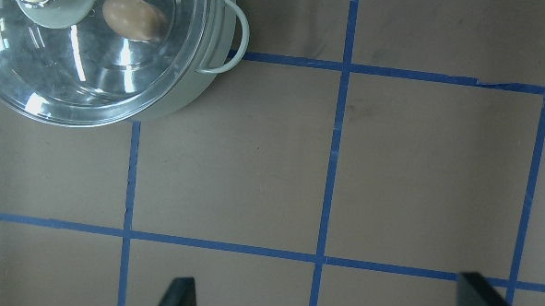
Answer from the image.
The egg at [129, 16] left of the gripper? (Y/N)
Y
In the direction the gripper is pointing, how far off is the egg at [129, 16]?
27.2 centimeters
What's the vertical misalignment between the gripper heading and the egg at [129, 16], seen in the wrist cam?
Up: 14.2 centimeters
